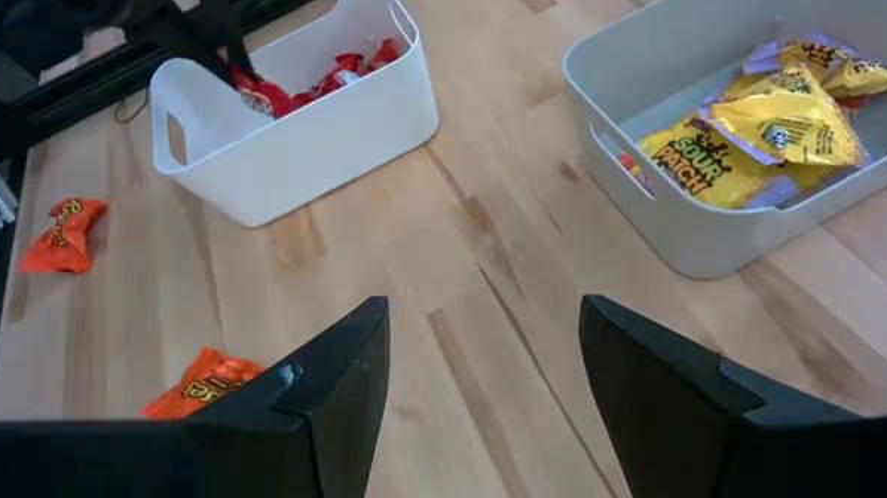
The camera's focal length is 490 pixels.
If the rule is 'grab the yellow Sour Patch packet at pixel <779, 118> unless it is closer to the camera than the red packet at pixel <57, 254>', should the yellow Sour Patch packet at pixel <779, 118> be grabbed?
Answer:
No.
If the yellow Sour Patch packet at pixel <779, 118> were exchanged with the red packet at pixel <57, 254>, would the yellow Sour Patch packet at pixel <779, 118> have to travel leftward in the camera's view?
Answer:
Yes.
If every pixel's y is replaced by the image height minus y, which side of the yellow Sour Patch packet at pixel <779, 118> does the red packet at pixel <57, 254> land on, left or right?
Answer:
Left.
